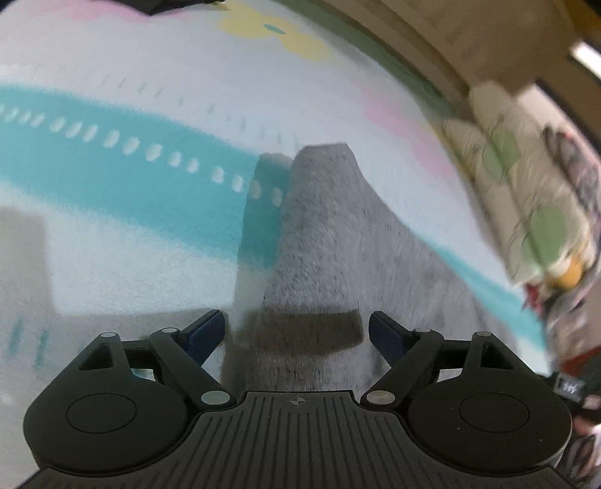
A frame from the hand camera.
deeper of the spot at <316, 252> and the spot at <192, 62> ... the spot at <192, 62>
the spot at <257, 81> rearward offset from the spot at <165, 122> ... 0.102 m
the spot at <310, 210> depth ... 0.162 m
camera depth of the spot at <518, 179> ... 0.482 m
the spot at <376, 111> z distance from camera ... 0.454 m
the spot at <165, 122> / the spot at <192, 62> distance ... 0.124 m
